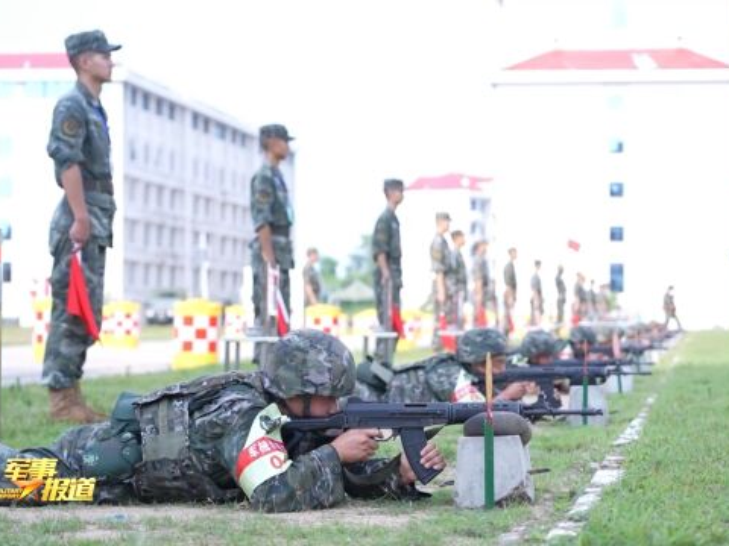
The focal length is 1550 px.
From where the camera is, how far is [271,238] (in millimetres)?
14286

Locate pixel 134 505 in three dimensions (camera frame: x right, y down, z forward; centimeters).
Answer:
(-103, 104, 694)

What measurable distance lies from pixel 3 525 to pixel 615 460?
11.9ft

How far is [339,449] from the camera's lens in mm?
6643

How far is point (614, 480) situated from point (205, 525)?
2.19 metres

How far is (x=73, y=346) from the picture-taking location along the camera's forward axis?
10.9 meters

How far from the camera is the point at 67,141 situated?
1086 centimetres

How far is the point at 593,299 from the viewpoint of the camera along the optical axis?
50.6 m

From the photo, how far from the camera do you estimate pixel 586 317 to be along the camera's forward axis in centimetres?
4601

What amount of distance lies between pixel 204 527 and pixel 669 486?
6.94 ft

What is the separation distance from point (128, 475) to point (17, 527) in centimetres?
88

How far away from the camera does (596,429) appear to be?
35.4 feet

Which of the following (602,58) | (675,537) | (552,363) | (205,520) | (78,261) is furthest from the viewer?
(602,58)

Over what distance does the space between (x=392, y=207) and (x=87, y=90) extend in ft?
25.7

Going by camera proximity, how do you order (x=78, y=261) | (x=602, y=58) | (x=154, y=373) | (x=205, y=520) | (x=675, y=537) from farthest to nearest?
1. (x=602, y=58)
2. (x=154, y=373)
3. (x=78, y=261)
4. (x=205, y=520)
5. (x=675, y=537)

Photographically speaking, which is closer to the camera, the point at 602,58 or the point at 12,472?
the point at 12,472

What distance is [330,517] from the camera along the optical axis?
6.39m

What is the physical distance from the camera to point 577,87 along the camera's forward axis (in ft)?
247

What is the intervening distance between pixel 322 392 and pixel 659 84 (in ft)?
230

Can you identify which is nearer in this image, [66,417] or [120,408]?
[120,408]

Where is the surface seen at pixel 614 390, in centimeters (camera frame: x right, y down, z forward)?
(255, 120, 1577)

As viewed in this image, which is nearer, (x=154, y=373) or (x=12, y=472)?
(x=12, y=472)

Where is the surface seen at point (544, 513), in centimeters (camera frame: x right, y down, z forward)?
(74, 99, 637)
